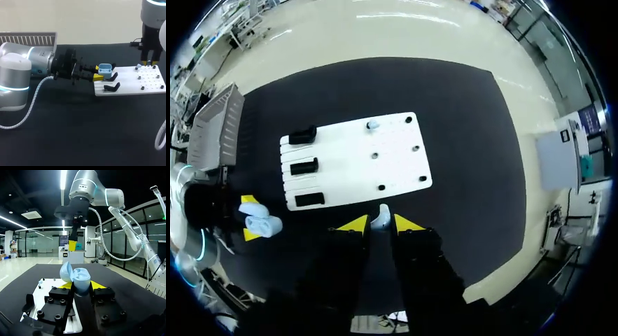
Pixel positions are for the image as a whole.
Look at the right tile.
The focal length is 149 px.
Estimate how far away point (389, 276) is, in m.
0.25
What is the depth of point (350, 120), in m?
0.28
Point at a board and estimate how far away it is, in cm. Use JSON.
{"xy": [394, 169], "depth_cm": 27.6}
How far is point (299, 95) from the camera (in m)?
0.28
